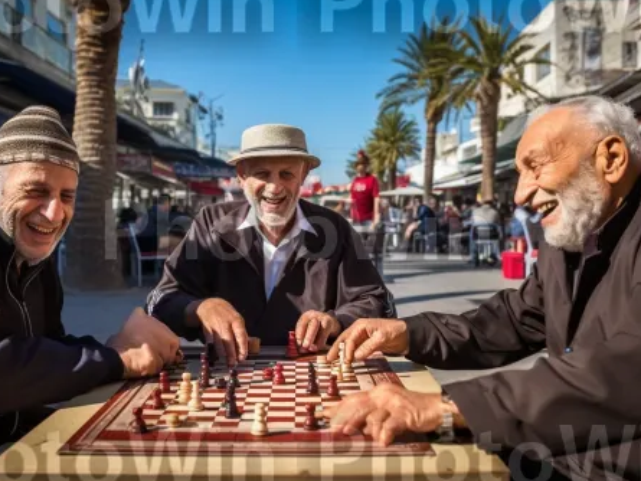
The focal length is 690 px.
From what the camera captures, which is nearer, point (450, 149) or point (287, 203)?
point (287, 203)

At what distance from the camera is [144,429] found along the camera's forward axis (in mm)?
1593

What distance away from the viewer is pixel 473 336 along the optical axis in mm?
2470

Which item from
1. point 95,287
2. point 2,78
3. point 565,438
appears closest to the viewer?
point 565,438

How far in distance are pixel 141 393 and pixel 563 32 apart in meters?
44.0

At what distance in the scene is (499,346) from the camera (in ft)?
8.16

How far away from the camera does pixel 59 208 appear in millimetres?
2031

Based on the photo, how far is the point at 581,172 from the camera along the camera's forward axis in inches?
80.8

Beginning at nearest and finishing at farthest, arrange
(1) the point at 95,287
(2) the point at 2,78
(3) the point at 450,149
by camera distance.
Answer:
(1) the point at 95,287, (2) the point at 2,78, (3) the point at 450,149

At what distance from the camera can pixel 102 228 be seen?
10.2 meters

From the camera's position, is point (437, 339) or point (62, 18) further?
point (62, 18)

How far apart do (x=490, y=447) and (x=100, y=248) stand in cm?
953

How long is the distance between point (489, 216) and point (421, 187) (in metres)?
21.8

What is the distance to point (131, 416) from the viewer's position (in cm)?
171

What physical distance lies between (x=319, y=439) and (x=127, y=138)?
67.1 feet

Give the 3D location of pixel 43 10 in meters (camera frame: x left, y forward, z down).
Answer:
(9.42, 22.93, -7.83)

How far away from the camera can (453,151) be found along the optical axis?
73261mm

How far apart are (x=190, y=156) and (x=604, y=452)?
81.8 feet

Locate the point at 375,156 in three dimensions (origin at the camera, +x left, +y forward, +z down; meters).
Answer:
(-4.93, 62.06, -7.62)

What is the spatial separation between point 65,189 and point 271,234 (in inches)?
51.0

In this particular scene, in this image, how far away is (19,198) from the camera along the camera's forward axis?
197cm

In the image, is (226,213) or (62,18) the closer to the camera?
(226,213)

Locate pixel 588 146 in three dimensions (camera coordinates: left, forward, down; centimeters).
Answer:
(-79, 204, -28)
